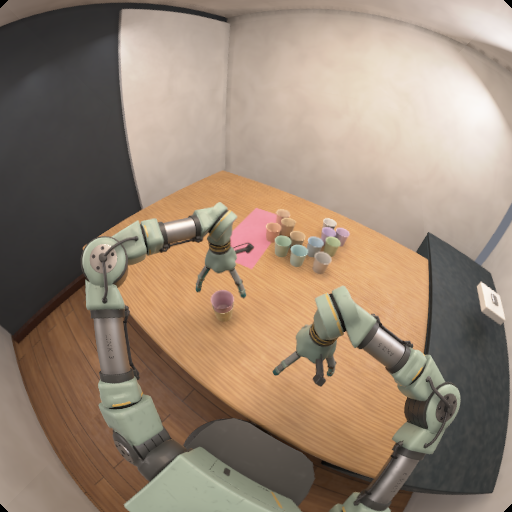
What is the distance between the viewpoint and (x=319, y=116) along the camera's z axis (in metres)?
1.756

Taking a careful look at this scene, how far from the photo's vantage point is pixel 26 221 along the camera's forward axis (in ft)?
3.313

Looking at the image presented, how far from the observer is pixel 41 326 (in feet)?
4.214

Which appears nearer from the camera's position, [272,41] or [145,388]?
[145,388]

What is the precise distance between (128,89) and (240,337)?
2.073 m

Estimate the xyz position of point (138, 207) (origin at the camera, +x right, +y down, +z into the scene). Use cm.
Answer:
(-126.8, -52.3, 204.2)

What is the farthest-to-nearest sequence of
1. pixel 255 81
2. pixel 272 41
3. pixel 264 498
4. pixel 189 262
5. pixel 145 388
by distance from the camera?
pixel 255 81, pixel 272 41, pixel 145 388, pixel 189 262, pixel 264 498

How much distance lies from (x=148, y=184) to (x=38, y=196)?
1148 mm

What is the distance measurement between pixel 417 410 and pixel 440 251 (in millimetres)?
1597

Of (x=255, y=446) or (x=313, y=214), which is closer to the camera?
(x=255, y=446)

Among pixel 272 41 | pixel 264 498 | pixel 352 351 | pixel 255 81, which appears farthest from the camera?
pixel 255 81

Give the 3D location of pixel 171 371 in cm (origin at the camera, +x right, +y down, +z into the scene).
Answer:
(-60.4, 82.5, 130.1)

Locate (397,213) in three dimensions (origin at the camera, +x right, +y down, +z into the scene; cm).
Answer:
(144.6, -43.4, 183.9)

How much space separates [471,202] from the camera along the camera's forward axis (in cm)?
124.1

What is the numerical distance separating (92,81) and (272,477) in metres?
2.421

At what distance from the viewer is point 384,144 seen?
1551 millimetres

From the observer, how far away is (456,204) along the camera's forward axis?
4.478ft

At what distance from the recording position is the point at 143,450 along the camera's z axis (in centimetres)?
22.9

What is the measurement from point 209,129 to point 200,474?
111.13 inches

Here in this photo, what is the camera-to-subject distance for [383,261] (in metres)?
1.166

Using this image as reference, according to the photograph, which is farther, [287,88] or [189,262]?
[287,88]

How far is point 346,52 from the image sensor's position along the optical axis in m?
1.185

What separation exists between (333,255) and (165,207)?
3.828ft
